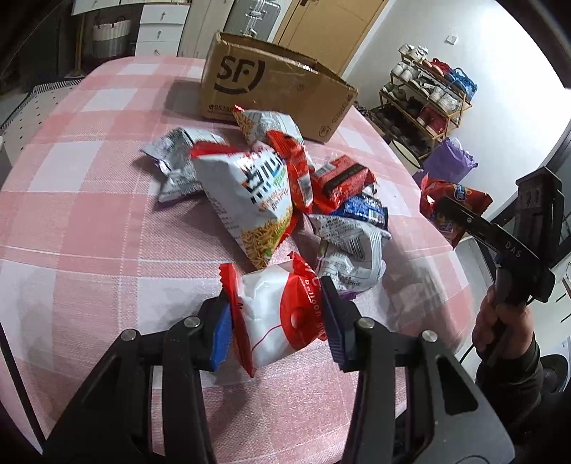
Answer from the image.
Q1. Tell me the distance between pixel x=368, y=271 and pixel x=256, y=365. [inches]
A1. ~4.5 inches

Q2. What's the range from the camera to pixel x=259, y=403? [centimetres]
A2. ~11.8 centimetres

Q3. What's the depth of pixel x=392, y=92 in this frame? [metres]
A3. ~1.552 metres

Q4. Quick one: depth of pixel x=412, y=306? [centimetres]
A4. ~22.1 centimetres

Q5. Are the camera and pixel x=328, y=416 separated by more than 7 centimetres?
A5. yes

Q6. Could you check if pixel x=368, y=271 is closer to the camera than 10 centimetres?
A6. no

